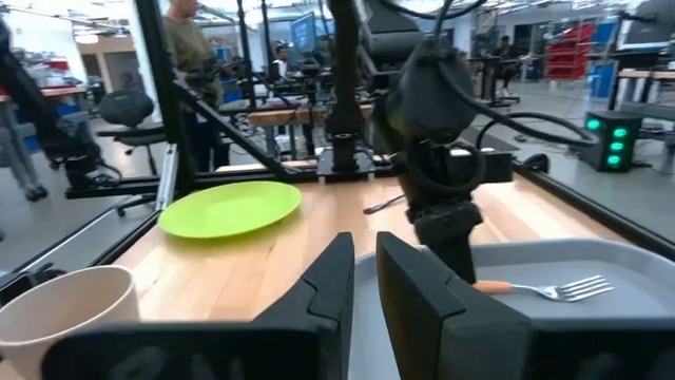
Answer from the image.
Question: Could you tell me the side and height adjustment to line the gripper up with the tan cup? Measure in millimetres. Roughly is fine. Don't use digits.
Answer: Left by two hundred three millimetres; down by one hundred seventeen millimetres

Question: distance gripper fingertips→the tray at pixel (554, 262)? Measure in millimetres. Roughly is fine. Don't use digits.
Answer: Three hundred ninety-nine millimetres

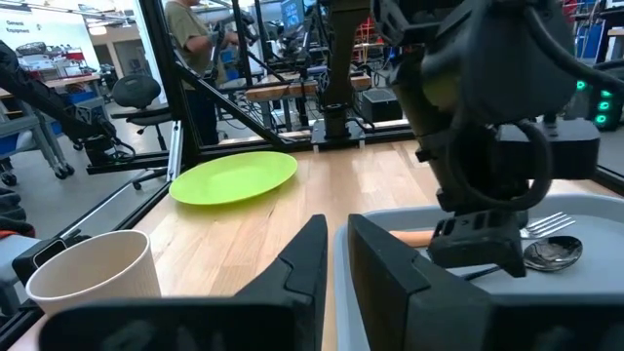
Question: Could you tell me the side and height adjustment to line the gripper up with the tray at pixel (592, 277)? Measure in millimetres. Roughly is fine. Don't use digits.
Answer: Right by two hundred fifty-four millimetres; down by one hundred thirty-nine millimetres

Question: distance gripper fingertips→the tan cup? Measure in millimetres. Roughly is fine. Don't use digits.
Answer: Two hundred fifty-four millimetres

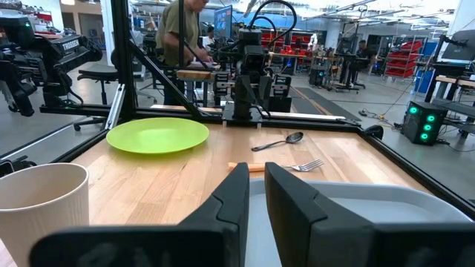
Question: Could you tell me the side and height adjustment to line the gripper up with the tan cup? Measure in millimetres. Roughly is fine. Don't use digits.
Answer: Left by two hundred sixteen millimetres; down by ninety-one millimetres

Question: distance gripper fingertips→the tray at pixel (393, 204)? Measure in millimetres. Roughly is fine. Don't use digits.
Answer: Four hundred seven millimetres

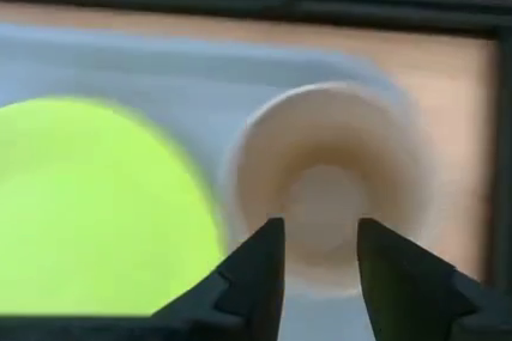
Question: distance gripper fingertips→the tan cup? Measure in millimetres. Roughly is fine. Don't use digits.
Answer: One hundred twenty-one millimetres

